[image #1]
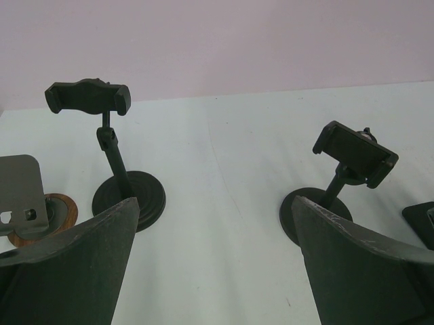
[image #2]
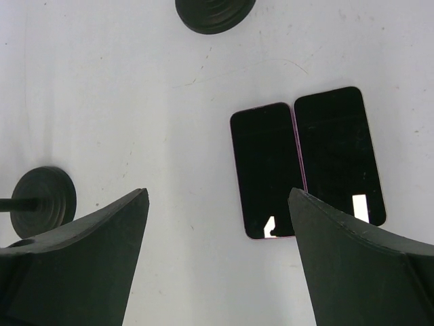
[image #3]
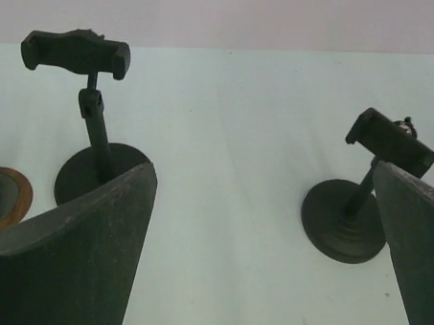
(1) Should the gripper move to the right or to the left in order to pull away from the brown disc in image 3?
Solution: Right
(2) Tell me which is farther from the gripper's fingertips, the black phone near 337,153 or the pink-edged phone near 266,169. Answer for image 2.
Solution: The black phone
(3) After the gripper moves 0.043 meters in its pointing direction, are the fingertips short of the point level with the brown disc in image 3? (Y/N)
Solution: Y
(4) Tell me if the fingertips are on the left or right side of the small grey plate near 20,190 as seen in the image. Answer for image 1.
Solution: Right
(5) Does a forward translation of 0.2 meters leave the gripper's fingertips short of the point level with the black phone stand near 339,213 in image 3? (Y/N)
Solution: N
